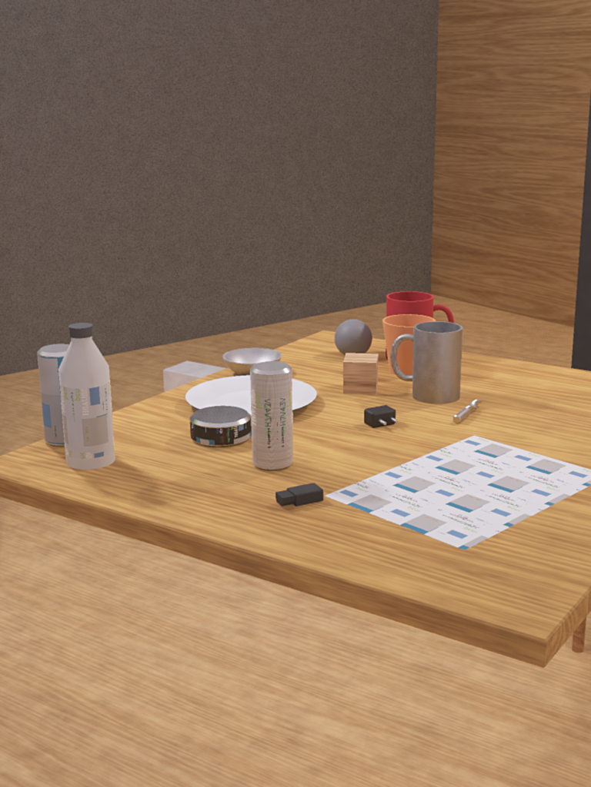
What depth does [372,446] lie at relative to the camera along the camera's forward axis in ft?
4.722

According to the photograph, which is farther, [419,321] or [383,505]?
[419,321]

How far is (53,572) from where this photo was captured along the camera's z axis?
2.939 meters

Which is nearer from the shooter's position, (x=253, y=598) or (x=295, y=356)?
(x=295, y=356)

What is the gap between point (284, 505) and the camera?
4.085ft

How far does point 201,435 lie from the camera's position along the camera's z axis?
1438 mm

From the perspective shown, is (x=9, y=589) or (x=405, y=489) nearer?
(x=405, y=489)

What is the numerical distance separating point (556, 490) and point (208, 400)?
0.567 m

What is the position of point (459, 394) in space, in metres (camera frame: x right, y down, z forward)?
(0.253, 0.002, 1.631)

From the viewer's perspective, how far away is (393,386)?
1699 mm

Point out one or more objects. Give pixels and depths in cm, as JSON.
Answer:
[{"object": "plug", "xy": [300, 495], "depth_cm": 124.5}, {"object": "mug", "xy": [433, 361], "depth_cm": 159.0}]

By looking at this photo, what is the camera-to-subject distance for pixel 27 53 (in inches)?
177.03

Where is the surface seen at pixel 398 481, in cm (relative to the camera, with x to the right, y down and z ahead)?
(12.8, 11.0, 131.8)

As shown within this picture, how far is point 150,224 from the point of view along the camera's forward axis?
504.9cm

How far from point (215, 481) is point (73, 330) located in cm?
26.1

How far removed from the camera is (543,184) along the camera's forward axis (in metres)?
5.470

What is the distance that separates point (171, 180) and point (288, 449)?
3.908 metres

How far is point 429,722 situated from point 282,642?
459mm
